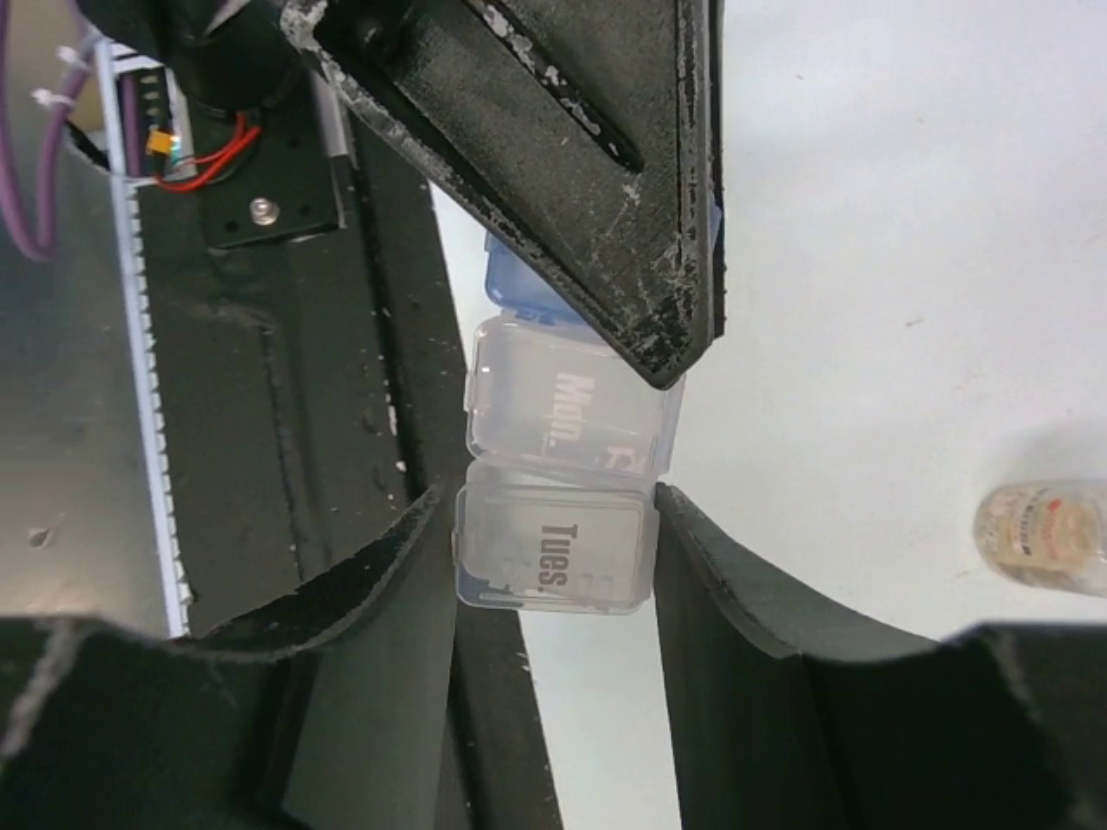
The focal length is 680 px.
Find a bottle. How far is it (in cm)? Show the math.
Pixel: (1040, 528)
Opposite edges: (1040, 483), (1040, 587)
Size in the image = 587 − 483 = 104 px
Real size ≈ 4.7 cm
Depth = focal length × real size ÷ size in the image = 680 × 4.7 ÷ 104 = 30.7 cm
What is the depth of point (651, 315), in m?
0.113
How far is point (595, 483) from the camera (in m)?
0.136
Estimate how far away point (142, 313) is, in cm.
35.5
